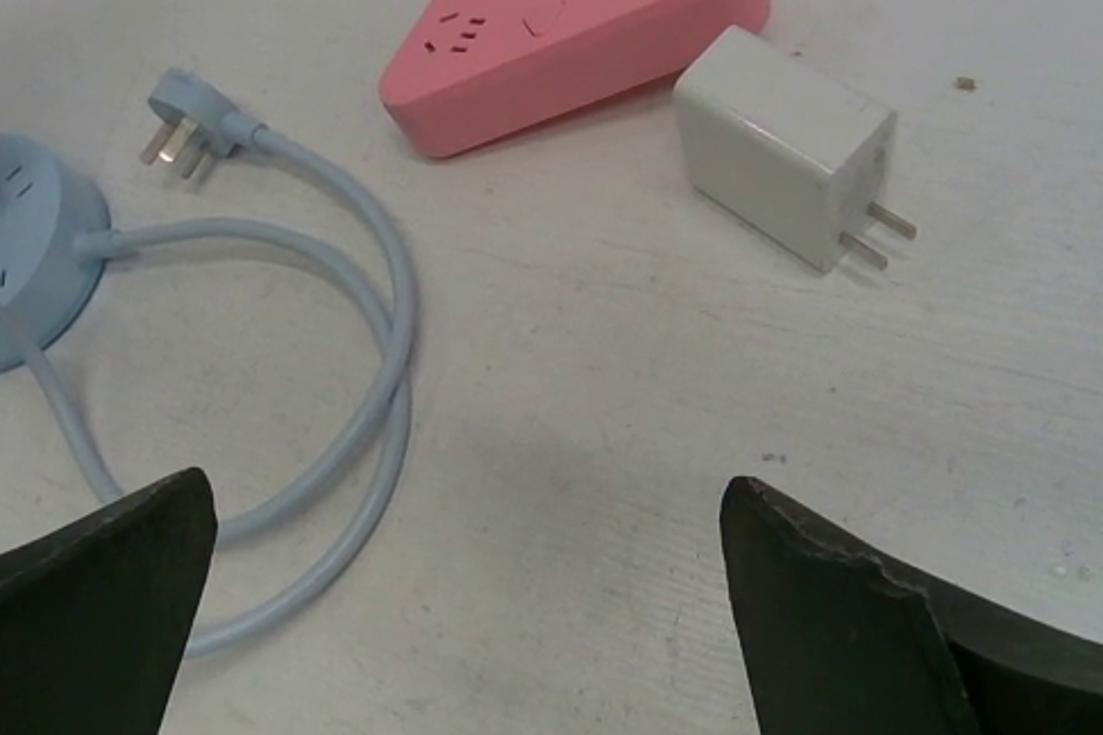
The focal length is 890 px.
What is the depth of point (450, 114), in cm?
31.4
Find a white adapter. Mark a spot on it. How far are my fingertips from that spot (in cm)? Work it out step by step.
Where the fingertips would meet: pixel (464, 498), depth ~ 14.9 cm
White adapter: pixel (786, 146), depth ~ 23.8 cm
Forward = object depth - fingertip depth = 23.8 - 14.9 = 8.9 cm
Right of the fingertips ~ 8.2 cm
Down from the fingertips ~ -8.4 cm
Straight-line distance = sqrt(forward**2 + right**2 + down**2) = sqrt(8.9**2 + 8.2**2 + (-8.4)**2) = 14.7 cm
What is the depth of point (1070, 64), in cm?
27.9
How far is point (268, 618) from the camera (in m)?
0.284
